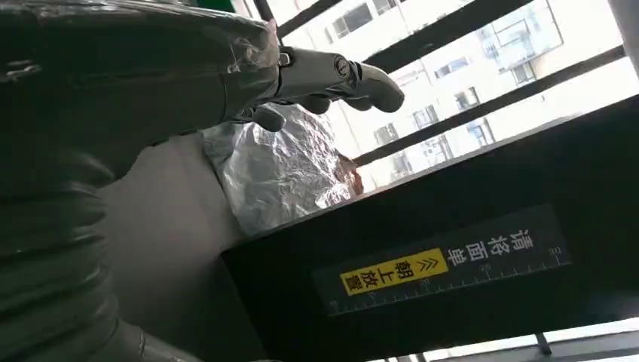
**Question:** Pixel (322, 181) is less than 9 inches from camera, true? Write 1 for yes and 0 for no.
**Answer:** 0

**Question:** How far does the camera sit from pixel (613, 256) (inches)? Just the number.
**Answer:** 8.9

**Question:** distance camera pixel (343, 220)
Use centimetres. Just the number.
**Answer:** 29.3

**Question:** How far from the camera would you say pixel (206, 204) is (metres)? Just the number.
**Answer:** 0.359

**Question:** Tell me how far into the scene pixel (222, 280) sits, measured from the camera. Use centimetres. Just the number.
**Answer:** 33.3

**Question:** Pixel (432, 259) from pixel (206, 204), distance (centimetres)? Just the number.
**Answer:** 23.8

